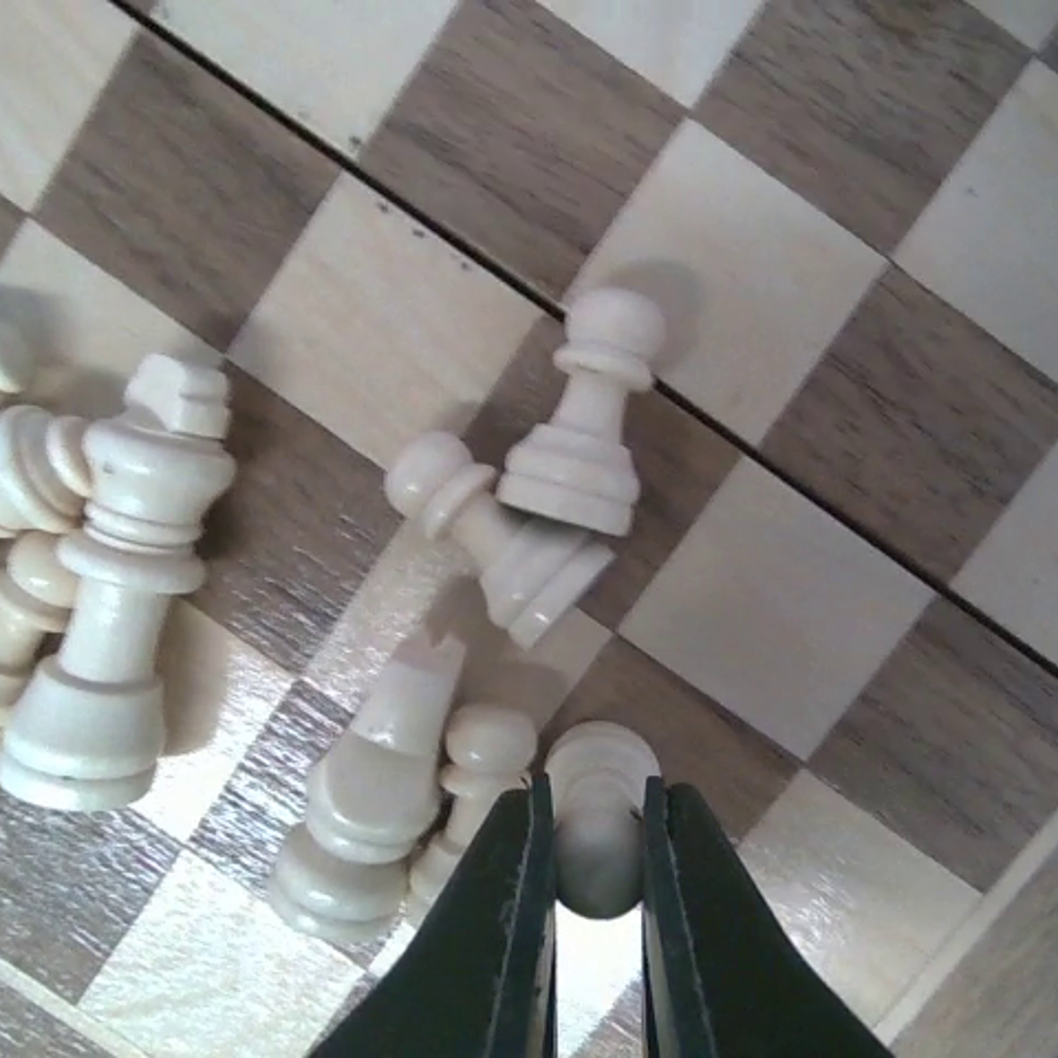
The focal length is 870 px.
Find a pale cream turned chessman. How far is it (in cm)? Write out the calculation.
Pixel: (82, 743)
Edges: (64, 807), (186, 365)
Size in the image = √((186 − 64)² + (807 − 365)²) = 459 px
True size ≈ 5.4 cm
Distance from the camera = focal length × true size / size in the image = 870 × 5.4 / 459 = 10.2 cm
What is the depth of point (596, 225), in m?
0.106
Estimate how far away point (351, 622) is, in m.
0.113
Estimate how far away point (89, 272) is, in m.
0.109
